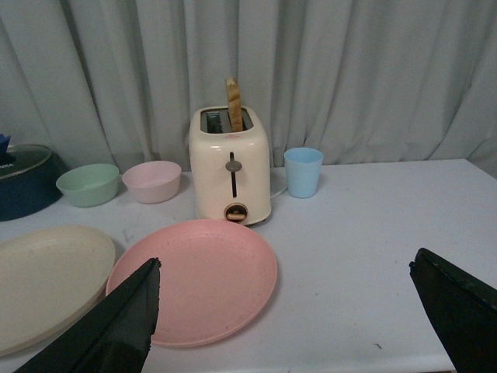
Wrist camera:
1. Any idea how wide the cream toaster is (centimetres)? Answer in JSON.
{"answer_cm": 12.7}
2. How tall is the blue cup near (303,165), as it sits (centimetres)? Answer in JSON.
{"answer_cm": 8.5}
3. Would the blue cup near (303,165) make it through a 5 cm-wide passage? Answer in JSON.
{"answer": false}
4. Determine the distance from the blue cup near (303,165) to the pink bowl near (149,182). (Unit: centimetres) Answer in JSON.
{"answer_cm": 34.8}
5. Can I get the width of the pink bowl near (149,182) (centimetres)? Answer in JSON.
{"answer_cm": 11.5}
